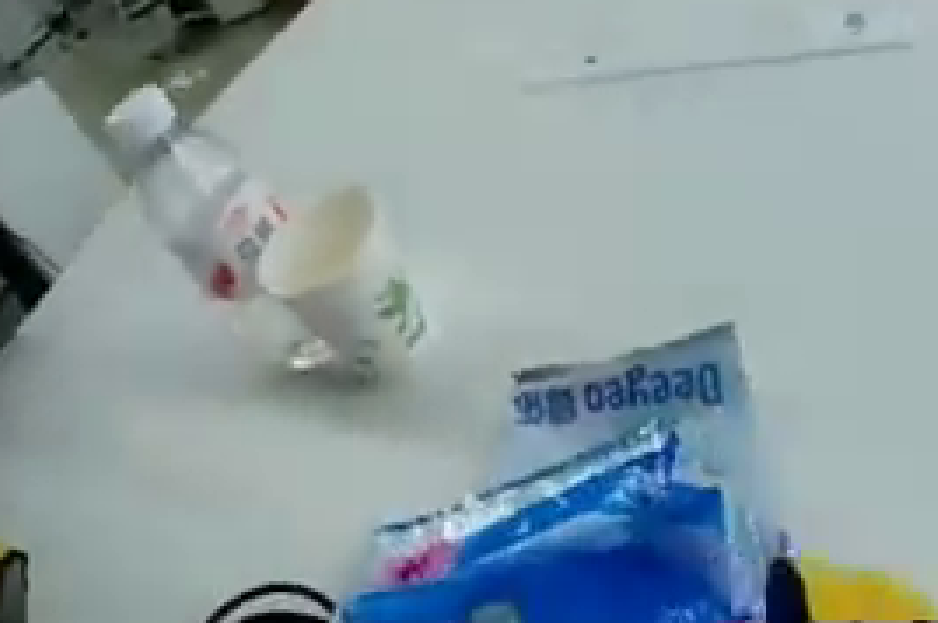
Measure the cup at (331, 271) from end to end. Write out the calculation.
Real size ≈ 8.9 cm
Endpoints: (305, 212), (376, 372)
Apparent size = √((376 - 305)² + (372 - 212)²) = 175 px
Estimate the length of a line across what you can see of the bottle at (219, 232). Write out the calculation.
Real size ≈ 5.8 cm
Endpoints: (183, 261), (271, 191)
Apparent size = √((271 - 183)² + (261 - 191)²) = 112 px
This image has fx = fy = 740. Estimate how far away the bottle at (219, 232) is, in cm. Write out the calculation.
Depth = focal length × real size / apparent size = 740 × 5.8 / 112 = 38.3 cm
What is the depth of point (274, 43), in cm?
94.9
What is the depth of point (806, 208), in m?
0.322
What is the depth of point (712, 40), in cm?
46.7
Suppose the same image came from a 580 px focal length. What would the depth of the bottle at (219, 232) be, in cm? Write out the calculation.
Depth = focal length × real size / apparent size = 580 × 5.8 / 112 = 30.0 cm
